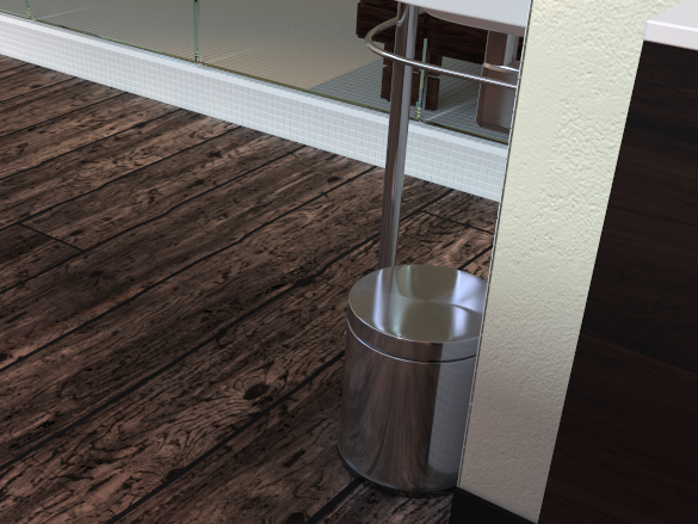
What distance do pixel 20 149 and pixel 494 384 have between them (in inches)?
66.4

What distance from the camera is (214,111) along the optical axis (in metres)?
2.82

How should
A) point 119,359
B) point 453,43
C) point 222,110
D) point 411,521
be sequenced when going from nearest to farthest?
point 411,521
point 119,359
point 453,43
point 222,110

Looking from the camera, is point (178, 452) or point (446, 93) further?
point (446, 93)

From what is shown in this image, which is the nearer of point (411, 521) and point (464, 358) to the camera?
point (464, 358)

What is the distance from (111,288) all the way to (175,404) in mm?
401

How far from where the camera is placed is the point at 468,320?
1.43 metres

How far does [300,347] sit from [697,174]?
4.21 ft

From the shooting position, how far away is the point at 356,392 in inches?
58.7

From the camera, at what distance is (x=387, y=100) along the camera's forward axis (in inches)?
98.9

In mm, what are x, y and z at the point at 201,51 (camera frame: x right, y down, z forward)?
(-393, -558, 2791)

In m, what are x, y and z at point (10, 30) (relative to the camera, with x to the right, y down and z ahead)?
(-1.04, -0.71, 3.18)

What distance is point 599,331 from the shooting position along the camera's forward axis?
0.71 metres

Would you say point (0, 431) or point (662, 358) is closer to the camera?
point (662, 358)

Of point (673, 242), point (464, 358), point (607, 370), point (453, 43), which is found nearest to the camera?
point (673, 242)

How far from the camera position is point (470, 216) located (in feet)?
7.72

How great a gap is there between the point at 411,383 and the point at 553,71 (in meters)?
0.51

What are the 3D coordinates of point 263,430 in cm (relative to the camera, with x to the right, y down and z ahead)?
(-14, 27, 166)

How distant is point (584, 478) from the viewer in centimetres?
78

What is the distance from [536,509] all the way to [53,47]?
7.45 ft

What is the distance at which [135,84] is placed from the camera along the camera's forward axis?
9.69ft

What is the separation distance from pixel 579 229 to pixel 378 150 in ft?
4.75

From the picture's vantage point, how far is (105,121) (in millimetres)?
2784
